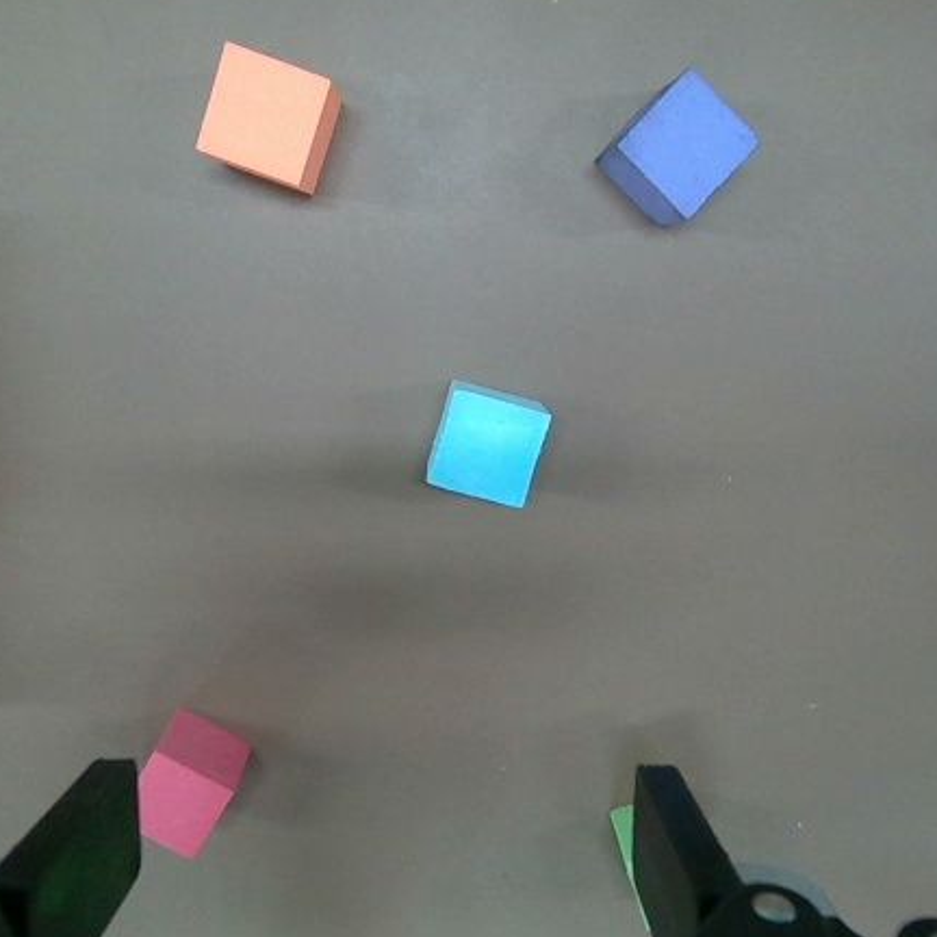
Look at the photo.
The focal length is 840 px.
If a robot asked for the leftmost of the sky-blue block seen at (491, 432) and the cube seen at (187, 781) picked the sky-blue block seen at (491, 432), did it make a mistake?
[A] yes
[B] no
A
After img = np.flipud(img), which side of the cube seen at (187, 781) is the sky-blue block seen at (491, 432) on, left or right?
[A] right
[B] left
A
